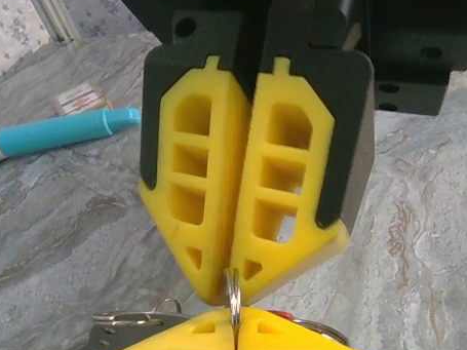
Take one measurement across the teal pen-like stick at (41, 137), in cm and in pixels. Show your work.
True size ~ 3.6 cm
Edge pixels: (39, 121), (44, 151)
Size in pixels = sqrt((44 - 39)**2 + (151 - 121)**2) = 30 px
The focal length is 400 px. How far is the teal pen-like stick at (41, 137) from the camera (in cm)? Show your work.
Depth = focal length * true size / size in pixels = 400 * 3.6 / 30 = 48.0 cm
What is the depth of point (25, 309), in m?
0.321
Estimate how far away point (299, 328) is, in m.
0.079
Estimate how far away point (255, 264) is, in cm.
10.3
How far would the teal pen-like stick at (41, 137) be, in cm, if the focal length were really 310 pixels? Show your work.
Depth = focal length * true size / size in pixels = 310 * 3.6 / 30 = 37.2 cm
